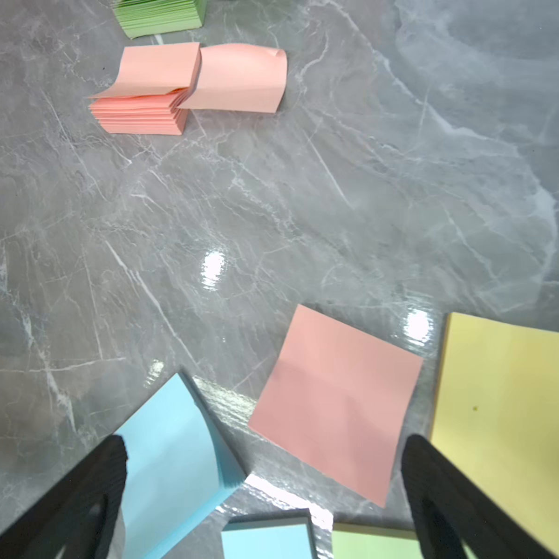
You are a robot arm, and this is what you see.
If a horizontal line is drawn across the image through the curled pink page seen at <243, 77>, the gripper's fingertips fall below it.
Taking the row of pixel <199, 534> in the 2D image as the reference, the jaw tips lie above it.
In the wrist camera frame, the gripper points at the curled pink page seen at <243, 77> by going up.
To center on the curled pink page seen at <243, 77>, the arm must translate left.
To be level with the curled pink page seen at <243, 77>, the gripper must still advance 22.7 centimeters.
